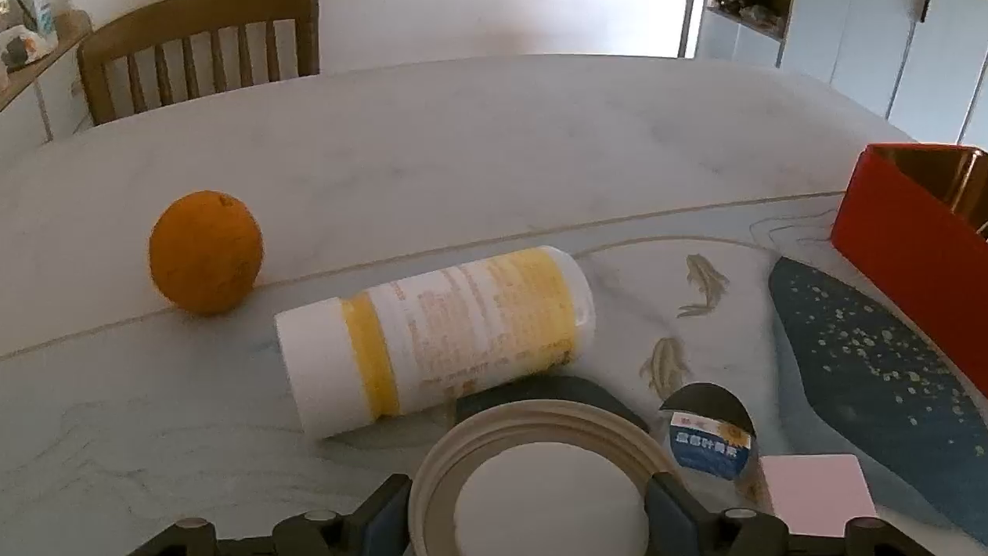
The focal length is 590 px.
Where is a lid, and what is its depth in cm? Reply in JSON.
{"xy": [545, 529], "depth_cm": 14.4}
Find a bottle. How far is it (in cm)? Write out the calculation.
Position in the image: (435, 337)
Edge pixels: (289, 379), (591, 292)
Size in the image = √((591 - 289)² + (379 - 292)²) = 314 px
Real size ≈ 10.4 cm
Depth = focal length × real size / size in the image = 590 × 10.4 / 314 = 19.5 cm
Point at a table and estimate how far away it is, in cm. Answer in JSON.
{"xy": [459, 153], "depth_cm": 35.6}
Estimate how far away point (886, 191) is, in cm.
26.8
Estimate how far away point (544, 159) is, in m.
0.36
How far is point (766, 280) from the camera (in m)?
0.28
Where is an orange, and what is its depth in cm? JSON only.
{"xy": [206, 253], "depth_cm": 21.2}
